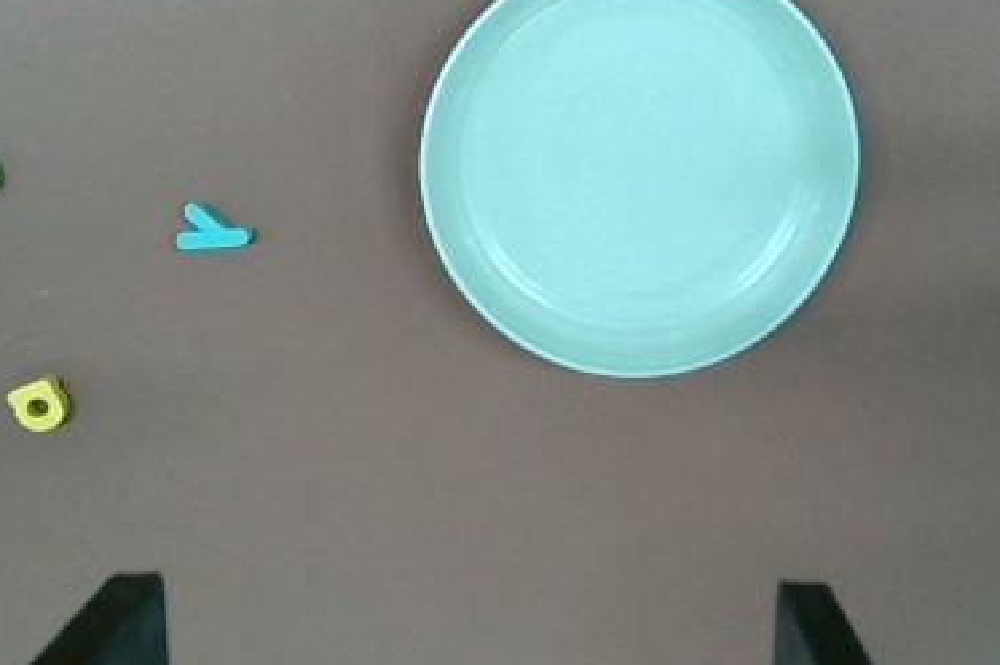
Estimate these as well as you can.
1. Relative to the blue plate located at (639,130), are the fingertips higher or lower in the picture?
lower
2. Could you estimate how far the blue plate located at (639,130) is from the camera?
485 mm
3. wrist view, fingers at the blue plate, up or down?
up
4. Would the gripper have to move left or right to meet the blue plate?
right
